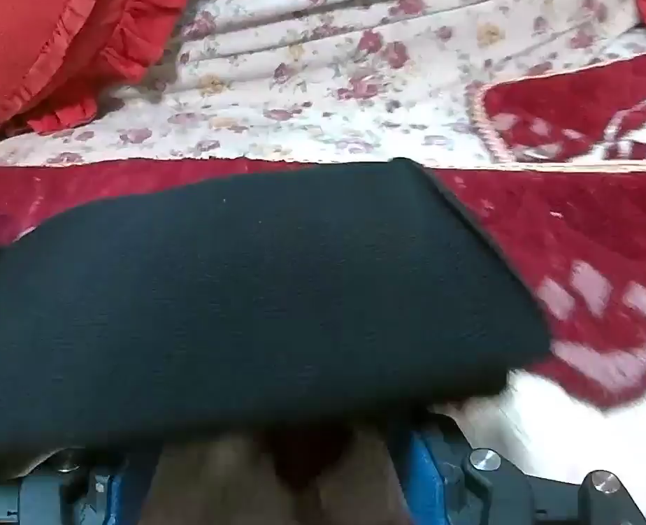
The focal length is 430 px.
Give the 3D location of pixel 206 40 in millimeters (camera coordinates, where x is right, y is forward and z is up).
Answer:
(-93, 321, 188)

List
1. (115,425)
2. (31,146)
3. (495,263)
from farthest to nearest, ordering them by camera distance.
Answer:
(31,146), (495,263), (115,425)

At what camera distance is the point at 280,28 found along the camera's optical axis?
1.070 ft

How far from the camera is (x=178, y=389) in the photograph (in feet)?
0.26

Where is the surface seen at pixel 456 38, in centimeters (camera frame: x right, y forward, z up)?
(12.8, 34.6, 20.4)

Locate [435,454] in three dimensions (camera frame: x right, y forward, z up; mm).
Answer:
(24, 82, -40)

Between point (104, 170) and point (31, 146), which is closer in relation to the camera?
point (104, 170)

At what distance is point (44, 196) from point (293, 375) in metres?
0.16

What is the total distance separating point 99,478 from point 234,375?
0.04m

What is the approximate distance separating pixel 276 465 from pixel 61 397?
0.06 m

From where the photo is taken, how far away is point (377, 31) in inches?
13.30

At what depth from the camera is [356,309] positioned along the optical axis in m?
0.09

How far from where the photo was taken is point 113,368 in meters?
0.08

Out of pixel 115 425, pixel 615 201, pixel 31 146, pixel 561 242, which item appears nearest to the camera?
pixel 115 425

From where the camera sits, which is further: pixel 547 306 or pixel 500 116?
pixel 500 116

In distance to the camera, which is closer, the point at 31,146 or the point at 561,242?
the point at 561,242

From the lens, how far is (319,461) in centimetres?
10.7

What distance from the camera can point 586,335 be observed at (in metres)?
0.14

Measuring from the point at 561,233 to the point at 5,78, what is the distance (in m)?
0.38

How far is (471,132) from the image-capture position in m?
0.33

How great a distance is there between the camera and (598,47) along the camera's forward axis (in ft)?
1.16

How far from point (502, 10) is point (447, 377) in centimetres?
39.5

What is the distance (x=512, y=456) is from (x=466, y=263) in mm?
61
